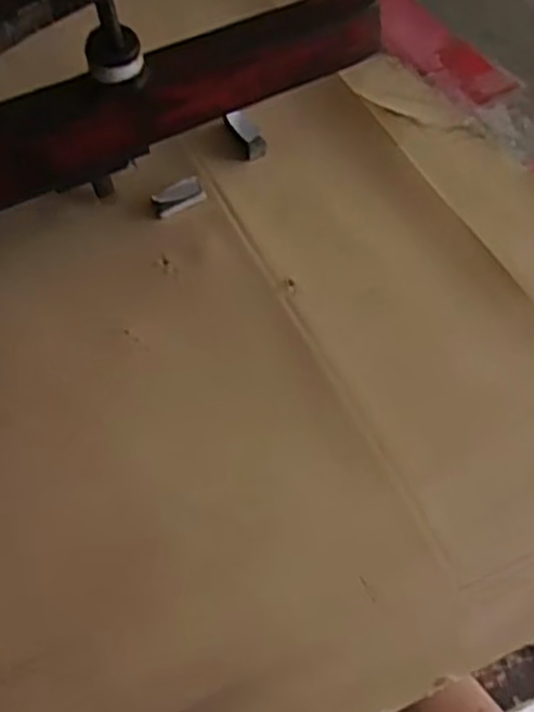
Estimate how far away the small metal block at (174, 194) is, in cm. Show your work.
Opposite edges: (153, 208), (202, 185)
Real span ≈ 2.7 cm
Span in pixels = sqrt((202 - 153)^2 + (208 - 185)^2) = 54 px
Focal length ≈ 770 px
Depth = focal length * real span / span in pixels = 770 * 2.7 / 54 = 38.5 cm
